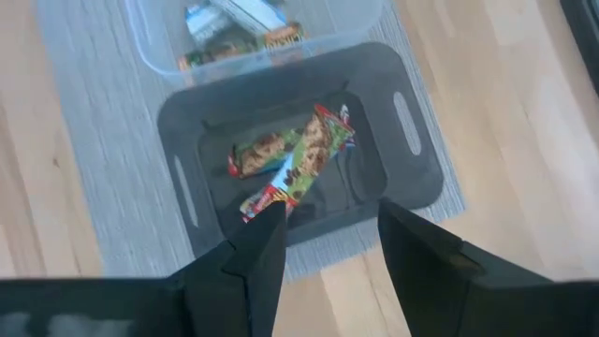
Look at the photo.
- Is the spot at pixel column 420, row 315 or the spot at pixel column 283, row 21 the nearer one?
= spot at pixel column 420, row 315
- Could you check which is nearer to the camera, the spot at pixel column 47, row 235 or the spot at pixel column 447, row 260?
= spot at pixel column 447, row 260
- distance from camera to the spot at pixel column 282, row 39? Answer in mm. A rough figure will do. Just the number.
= 278
